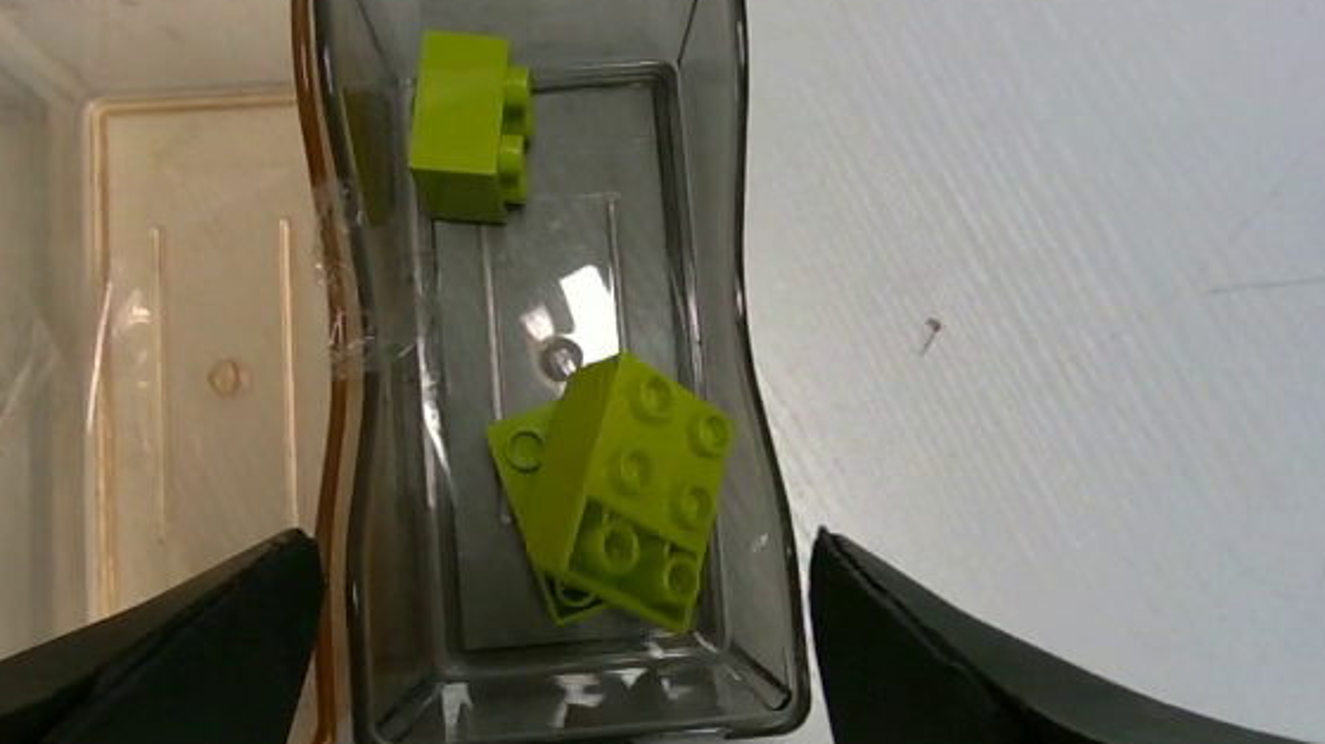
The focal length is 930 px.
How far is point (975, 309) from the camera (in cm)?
23.5
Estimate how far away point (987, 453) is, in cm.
23.3
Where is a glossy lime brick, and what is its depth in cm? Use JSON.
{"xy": [472, 100], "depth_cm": 20.1}
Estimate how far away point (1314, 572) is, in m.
0.23
